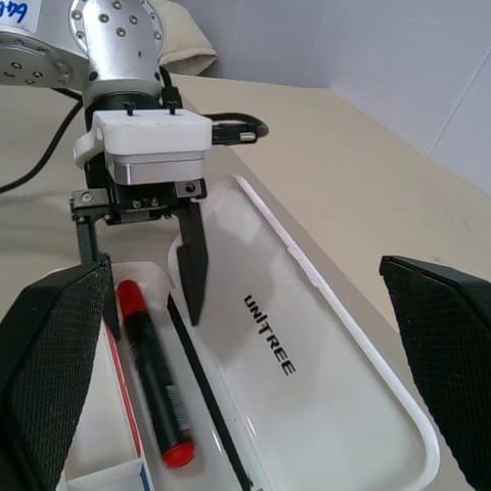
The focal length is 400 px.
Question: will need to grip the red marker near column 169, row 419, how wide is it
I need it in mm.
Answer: Roughly 17 millimetres

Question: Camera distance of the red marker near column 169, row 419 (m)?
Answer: Roughly 0.217 metres

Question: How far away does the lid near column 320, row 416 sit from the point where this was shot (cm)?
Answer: Roughly 20.1 centimetres

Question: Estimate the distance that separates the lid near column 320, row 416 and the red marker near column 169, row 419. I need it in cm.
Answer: Roughly 8.0 centimetres

